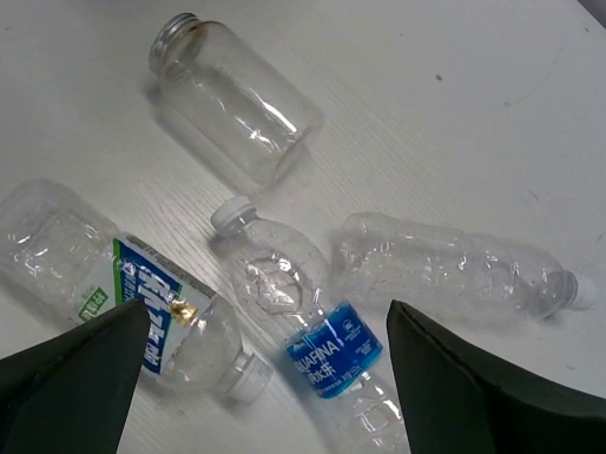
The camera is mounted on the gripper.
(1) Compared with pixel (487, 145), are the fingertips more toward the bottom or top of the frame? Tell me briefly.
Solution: The fingertips are closer to the bottom edge than pixel (487, 145).
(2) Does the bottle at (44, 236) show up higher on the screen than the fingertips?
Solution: Yes.
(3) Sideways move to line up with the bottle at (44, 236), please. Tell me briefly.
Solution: Best guess: 6.6 inches left.
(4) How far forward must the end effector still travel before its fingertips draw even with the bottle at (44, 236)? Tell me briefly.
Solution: 5.5 inches ahead.
